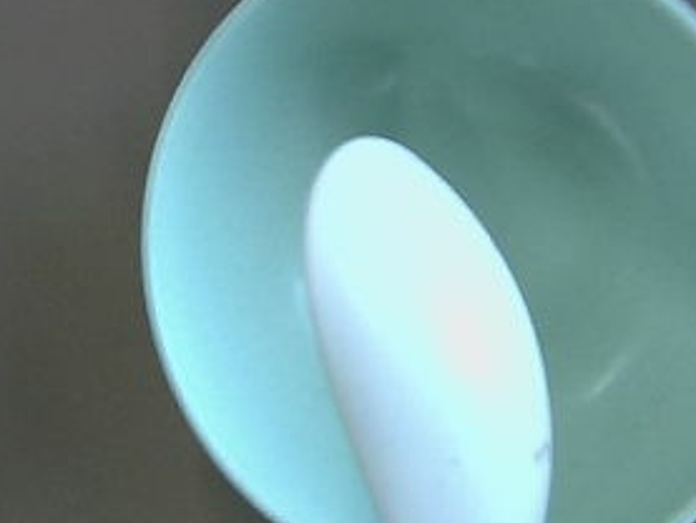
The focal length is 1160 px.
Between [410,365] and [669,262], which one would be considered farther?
[669,262]

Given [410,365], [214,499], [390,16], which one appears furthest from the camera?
[214,499]

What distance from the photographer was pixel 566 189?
262mm

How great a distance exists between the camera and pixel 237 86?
0.24 m

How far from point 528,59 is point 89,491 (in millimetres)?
175

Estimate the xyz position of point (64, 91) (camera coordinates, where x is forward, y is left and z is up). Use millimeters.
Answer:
(323, 80, 48)

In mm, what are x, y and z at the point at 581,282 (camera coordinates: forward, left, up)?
(262, -52, -5)

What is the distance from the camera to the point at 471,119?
26.3 centimetres

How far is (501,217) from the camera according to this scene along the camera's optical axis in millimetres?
266

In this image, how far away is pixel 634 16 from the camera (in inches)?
8.86

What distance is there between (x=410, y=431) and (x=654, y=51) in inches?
3.99

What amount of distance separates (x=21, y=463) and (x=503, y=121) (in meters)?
0.17

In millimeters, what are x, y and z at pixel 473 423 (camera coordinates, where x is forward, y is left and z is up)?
(172, -18, -24)

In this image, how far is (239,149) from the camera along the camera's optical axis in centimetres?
25.2

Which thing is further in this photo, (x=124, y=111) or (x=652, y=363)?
(x=124, y=111)

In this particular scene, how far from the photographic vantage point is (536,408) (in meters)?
0.18

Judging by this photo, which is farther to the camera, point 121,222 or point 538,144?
point 121,222

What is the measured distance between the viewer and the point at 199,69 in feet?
0.77

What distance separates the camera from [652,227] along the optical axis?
0.25 m

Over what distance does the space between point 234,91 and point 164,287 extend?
1.73 inches

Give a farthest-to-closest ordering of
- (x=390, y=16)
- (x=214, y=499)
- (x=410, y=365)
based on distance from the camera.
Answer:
(x=214, y=499), (x=390, y=16), (x=410, y=365)

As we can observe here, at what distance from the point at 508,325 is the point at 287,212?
93mm
